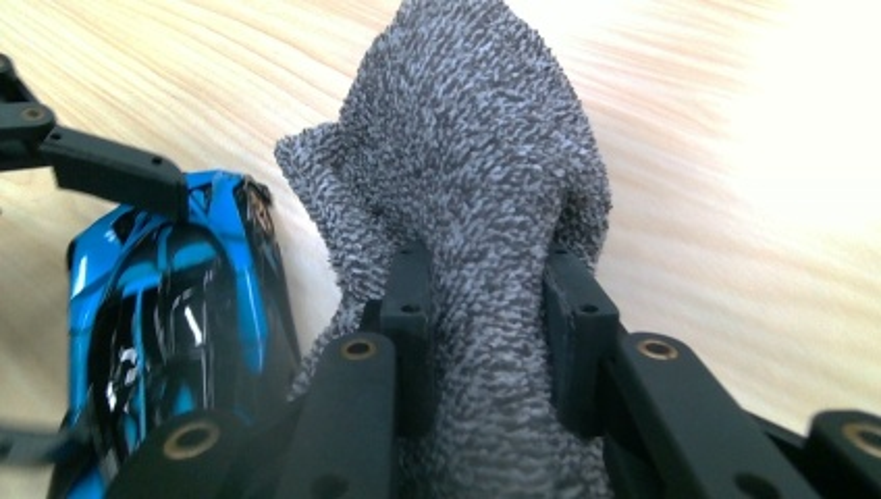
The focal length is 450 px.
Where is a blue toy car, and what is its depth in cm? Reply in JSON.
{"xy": [185, 337], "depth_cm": 12.6}
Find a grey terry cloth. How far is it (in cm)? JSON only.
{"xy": [454, 163], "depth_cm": 8.0}
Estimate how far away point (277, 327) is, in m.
0.140
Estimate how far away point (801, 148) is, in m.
0.171
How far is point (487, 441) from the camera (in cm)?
6.2
